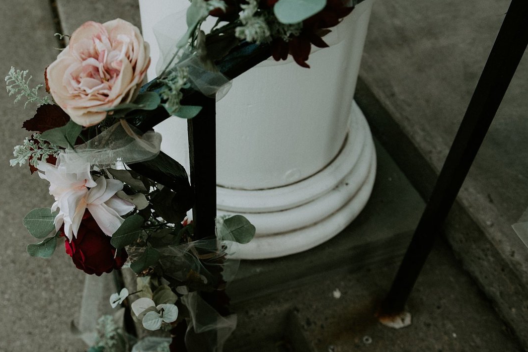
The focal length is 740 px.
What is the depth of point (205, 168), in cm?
80.6
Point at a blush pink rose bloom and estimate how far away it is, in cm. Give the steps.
Location: (98, 70)
Opposite edges: (62, 108), (137, 29)
Span in pixels = √((137 − 62)² + (108 − 29)²) = 109 px
True span ≈ 9.7 cm
Distance = focal length × true span / span in pixels = 740 × 9.7 / 109 = 65.9 cm
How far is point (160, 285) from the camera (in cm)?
95.3
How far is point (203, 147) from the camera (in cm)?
78.1
